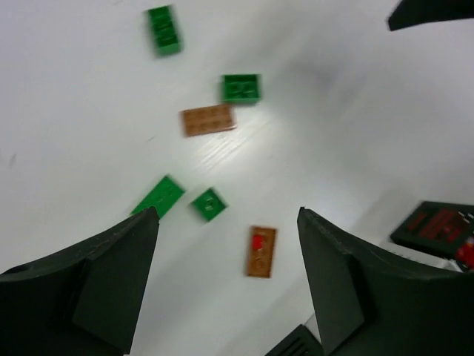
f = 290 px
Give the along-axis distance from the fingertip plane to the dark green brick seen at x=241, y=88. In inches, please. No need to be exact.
About 9 inches along the axis.
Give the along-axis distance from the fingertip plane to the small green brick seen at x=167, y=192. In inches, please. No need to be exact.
About 5 inches along the axis.
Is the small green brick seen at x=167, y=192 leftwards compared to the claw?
yes
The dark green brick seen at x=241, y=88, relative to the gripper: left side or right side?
The answer is right.
